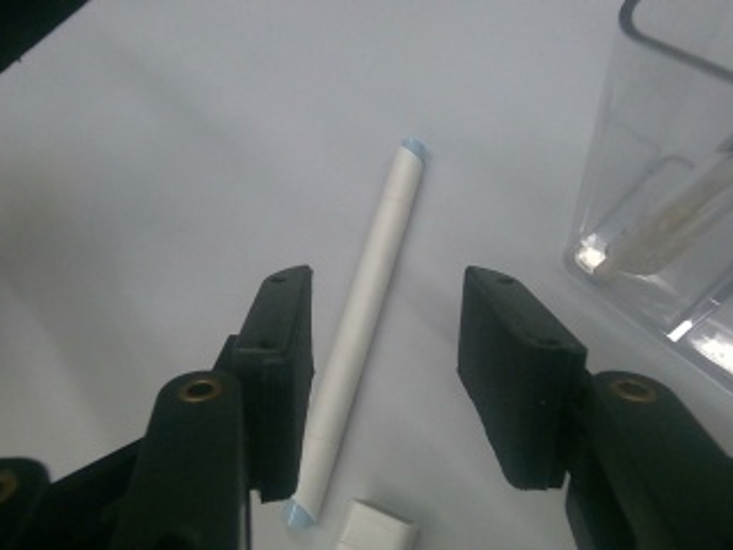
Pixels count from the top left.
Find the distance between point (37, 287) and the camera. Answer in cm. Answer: Approx. 23.2 cm.
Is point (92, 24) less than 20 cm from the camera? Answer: No.
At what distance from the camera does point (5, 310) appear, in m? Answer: Approx. 0.232 m.
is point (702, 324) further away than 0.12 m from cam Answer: Yes.
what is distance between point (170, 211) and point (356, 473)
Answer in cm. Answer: Approx. 14.6 cm.
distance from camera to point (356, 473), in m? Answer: Approx. 0.168 m.
